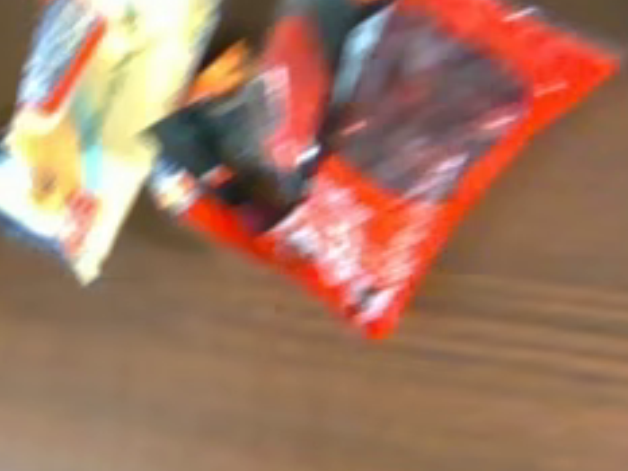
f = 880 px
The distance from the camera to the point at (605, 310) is 0.389 m.
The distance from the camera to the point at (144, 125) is 0.444 m.
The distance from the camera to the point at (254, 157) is 0.404 m.
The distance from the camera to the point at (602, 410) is 0.382 m.
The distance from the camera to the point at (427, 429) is 0.402 m.
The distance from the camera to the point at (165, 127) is 0.410 m.
